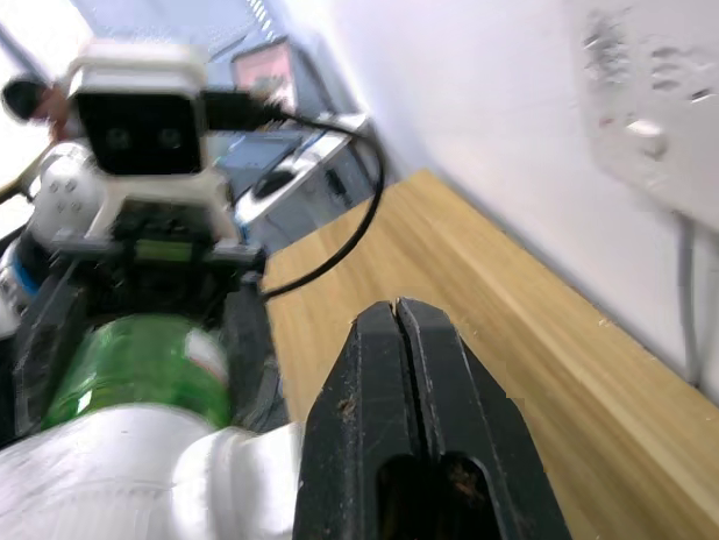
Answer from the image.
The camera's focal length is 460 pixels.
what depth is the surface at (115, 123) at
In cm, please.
15.8
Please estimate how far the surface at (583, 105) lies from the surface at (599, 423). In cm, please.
20.3
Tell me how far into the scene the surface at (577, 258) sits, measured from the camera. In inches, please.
16.2
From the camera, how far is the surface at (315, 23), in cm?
97.0
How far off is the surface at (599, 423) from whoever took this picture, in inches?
11.6
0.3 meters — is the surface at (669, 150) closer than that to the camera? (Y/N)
Y
